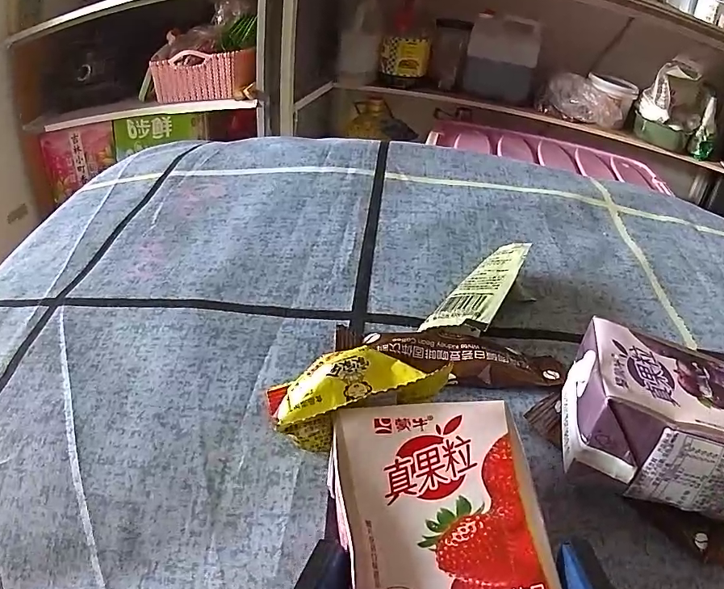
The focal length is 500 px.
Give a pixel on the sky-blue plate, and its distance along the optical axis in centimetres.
not visible

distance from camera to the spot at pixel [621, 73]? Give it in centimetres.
about 108 cm

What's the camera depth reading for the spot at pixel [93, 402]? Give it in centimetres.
about 18 cm

